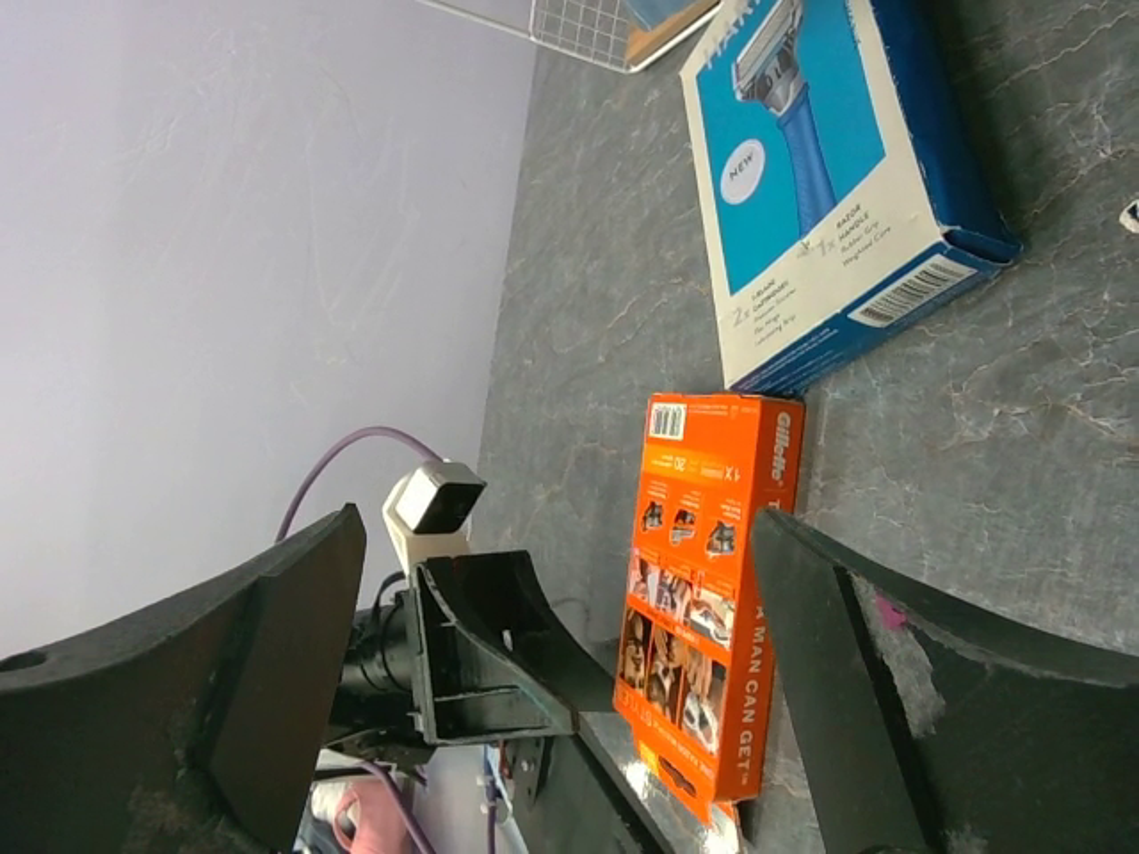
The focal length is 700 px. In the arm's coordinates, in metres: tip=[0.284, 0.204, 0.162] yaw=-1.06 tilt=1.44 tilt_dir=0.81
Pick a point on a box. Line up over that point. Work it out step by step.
Box: pixel (851, 217)
Spot straight below the gripper: (1024, 569)
Gap right in the picture: about -0.005 m
Gap up in the picture: about 0.120 m
Picture right, in the arm's axes = (cos(yaw), sin(yaw)) = (cos(-1.06), sin(-1.06)) = (0.489, -0.872)
Picture up, in the arm's axes = (-sin(yaw), cos(yaw)) = (0.872, 0.489)
Move = gap right * picture right + gap up * picture up = -0.005 * (0.489, -0.872) + 0.120 * (0.872, 0.489) = (0.102, 0.063) m
Target = tip + move = (0.284, 0.204) + (0.102, 0.063) = (0.386, 0.267) m
Distance to move = sqrt(0.102^2 + 0.063^2) = 0.120 m
Already lined up (within 0.02 m)? 0.120 >= 0.02, so no
